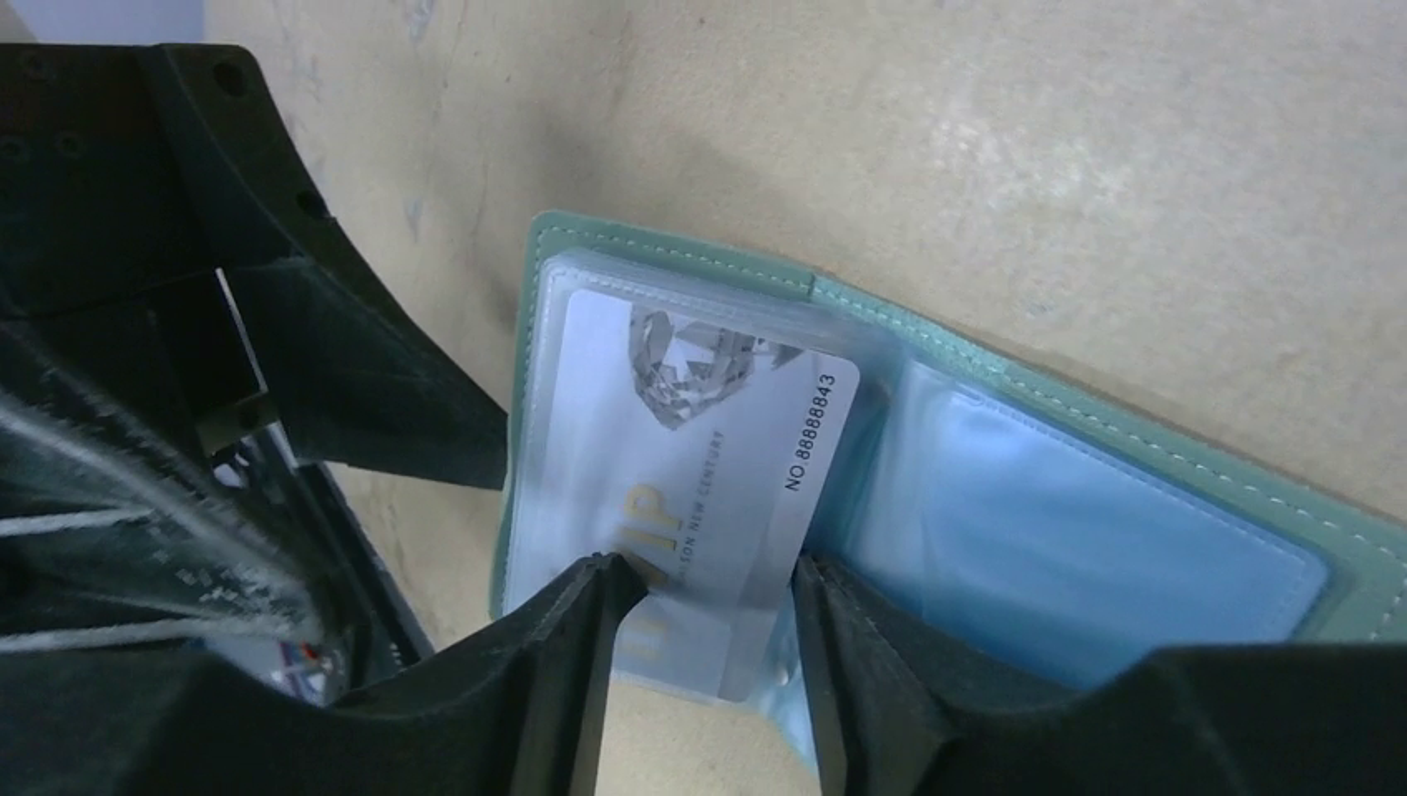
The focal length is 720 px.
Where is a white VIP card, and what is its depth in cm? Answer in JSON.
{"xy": [686, 410], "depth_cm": 13.6}
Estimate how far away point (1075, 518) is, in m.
0.114
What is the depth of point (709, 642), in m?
0.153
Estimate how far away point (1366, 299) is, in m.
0.088
